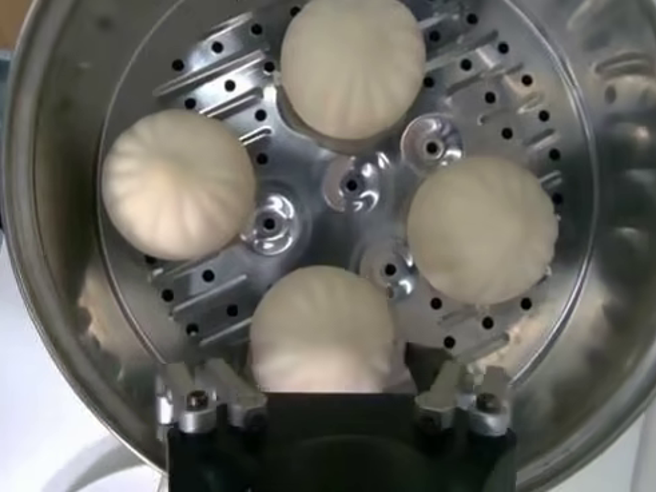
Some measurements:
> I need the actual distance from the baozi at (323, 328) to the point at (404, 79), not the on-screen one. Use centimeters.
I get 13.0 cm.
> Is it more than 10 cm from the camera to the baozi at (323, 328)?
Yes.
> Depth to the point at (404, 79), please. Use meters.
It's 0.217 m away.
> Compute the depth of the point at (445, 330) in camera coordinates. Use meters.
The point at (445, 330) sits about 0.248 m away.
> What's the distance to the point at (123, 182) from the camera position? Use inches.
The camera is 7.6 in from the point at (123, 182).
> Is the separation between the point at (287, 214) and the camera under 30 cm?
Yes.
